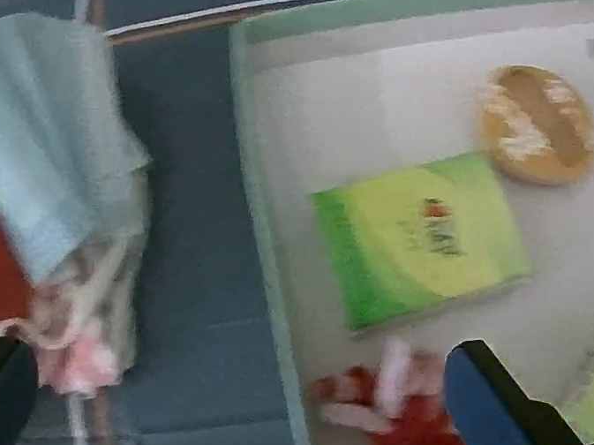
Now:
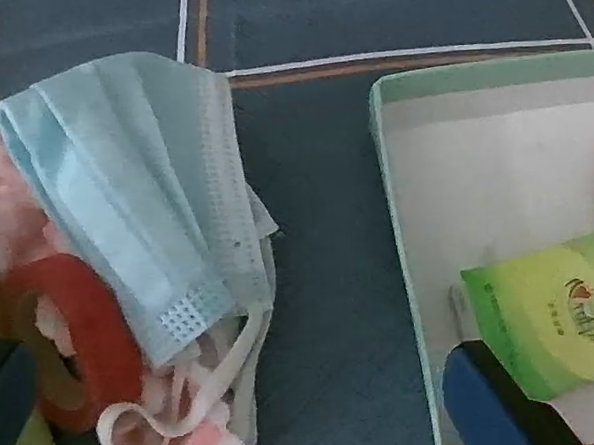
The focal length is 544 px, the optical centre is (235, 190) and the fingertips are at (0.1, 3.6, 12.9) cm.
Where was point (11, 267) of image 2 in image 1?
out of view
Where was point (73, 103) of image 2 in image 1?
out of view
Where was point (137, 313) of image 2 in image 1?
[16, 238]
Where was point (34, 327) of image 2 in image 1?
out of view
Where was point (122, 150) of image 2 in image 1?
[1, 97]
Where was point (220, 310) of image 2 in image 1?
[81, 231]
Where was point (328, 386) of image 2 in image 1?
[199, 304]
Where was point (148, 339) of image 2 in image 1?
[26, 260]
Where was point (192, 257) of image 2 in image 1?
[57, 185]
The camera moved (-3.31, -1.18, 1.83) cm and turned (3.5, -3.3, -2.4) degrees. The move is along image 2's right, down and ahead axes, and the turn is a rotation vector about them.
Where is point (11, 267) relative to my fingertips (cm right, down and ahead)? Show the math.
In image 1: out of view, so can't triangulate
Depth by eye ~ 16.3 cm
Right of the camera ~ -7.2 cm
Down from the camera ~ 2.5 cm
From the fingertips = (right, down, depth) - fingertips = (-7.2, 2.5, 16.3) - (0.1, 3.6, 12.9) = (-7.3, -1.1, 3.4) cm
Between the fingers? no
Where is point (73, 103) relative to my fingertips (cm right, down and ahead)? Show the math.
In image 1: out of view, so can't triangulate
Depth by eye ~ 14.9 cm
Right of the camera ~ -4.6 cm
Down from the camera ~ -2.5 cm
From the fingertips = (right, down, depth) - fingertips = (-4.6, -2.5, 14.9) - (0.1, 3.6, 12.9) = (-4.7, -6.1, 2.0) cm
Between the fingers? no
